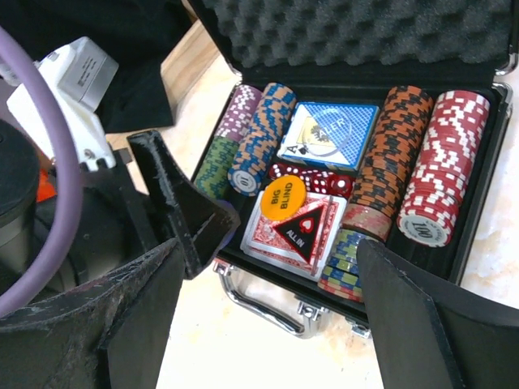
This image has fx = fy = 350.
For the fingertips to be even with the yellow BIG BLIND token near [285, 194], the arm must advance 13 cm.
